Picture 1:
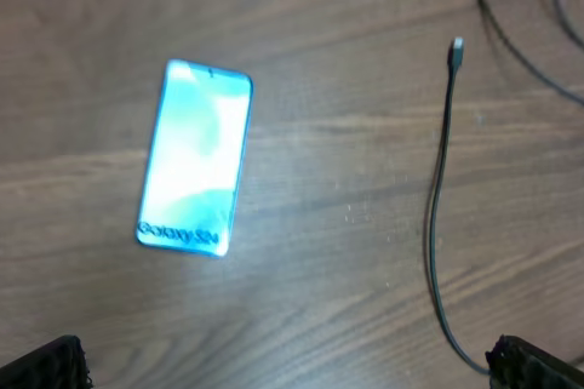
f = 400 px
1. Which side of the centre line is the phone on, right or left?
left
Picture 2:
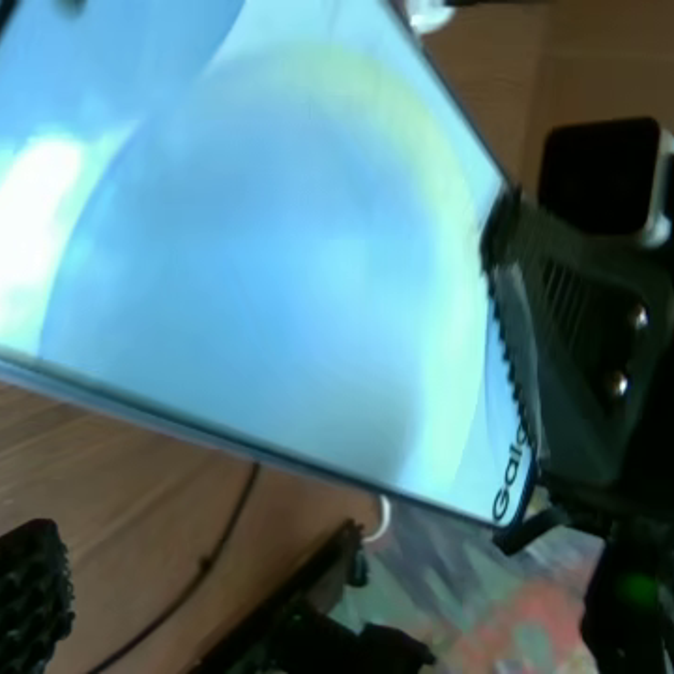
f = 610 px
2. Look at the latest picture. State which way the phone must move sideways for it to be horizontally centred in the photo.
right
